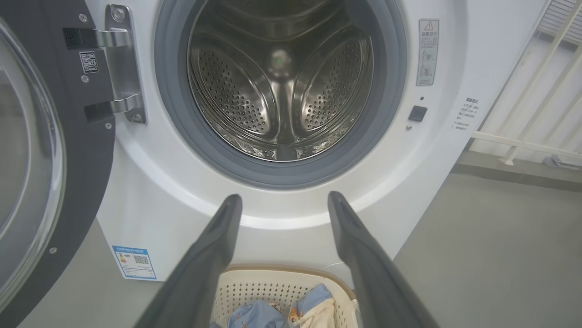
The distance from the camera to the spot at (341,51) is 11 inches.
From the camera's viewpoint, the farther of the spot at (58,21) and the spot at (311,259) is the spot at (311,259).
Comparing the spot at (515,177) and the spot at (319,282), the smaller distance from the camera belongs to the spot at (319,282).
From the viewpoint of this photo, the spot at (290,33) is 11 inches away.
Relative to the camera, the spot at (234,162) sits at a depth of 14 inches.
The direct distance between the spot at (290,33) and the spot at (234,162) works out to 8 inches.
